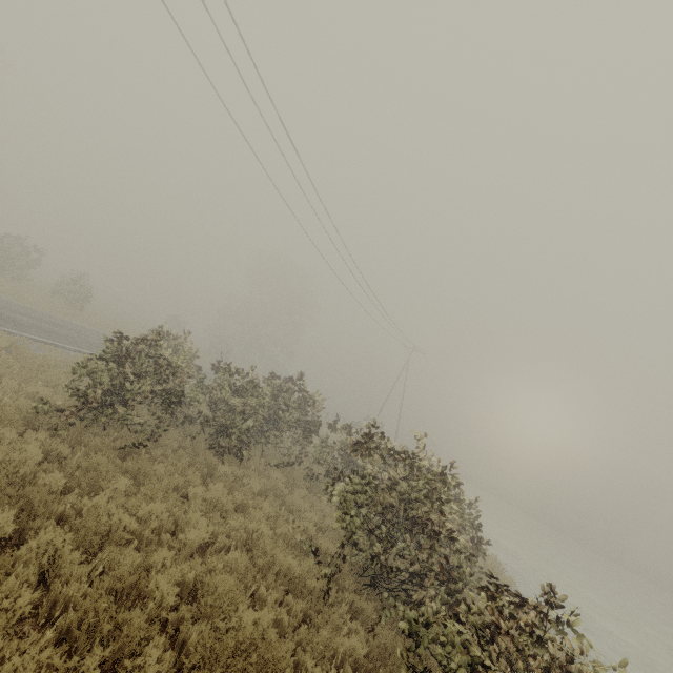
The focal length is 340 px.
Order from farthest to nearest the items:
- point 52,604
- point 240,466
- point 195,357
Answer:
1. point 195,357
2. point 240,466
3. point 52,604

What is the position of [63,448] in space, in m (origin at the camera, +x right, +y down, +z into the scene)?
(-5.82, 2.39, 7.18)

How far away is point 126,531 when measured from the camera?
227 inches

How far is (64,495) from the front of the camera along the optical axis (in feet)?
20.9

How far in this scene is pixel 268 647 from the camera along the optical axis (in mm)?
4543

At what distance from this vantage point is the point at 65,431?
7879 millimetres

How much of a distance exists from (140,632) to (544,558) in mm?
31136

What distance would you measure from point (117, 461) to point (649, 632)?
30.1 m

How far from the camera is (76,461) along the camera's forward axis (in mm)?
7078

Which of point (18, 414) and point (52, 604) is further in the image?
point (18, 414)

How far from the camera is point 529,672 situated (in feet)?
13.5

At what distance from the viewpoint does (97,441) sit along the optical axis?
8.23 m

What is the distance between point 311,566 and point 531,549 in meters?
28.3

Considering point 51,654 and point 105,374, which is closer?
point 51,654

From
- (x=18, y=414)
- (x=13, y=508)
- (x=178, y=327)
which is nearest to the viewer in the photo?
(x=13, y=508)

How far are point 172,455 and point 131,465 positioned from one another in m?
2.28

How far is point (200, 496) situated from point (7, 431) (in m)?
4.07

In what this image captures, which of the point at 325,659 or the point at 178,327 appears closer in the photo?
the point at 325,659

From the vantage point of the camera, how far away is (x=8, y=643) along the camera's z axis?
11.1 ft
